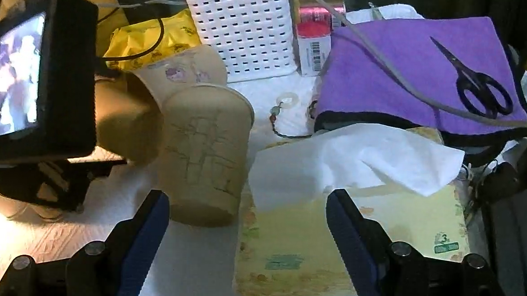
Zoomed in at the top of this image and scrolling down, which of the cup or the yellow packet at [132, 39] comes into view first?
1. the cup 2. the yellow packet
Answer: 2
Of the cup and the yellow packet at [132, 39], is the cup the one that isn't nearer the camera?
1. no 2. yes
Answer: 1
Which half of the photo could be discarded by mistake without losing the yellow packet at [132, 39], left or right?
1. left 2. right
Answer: 2
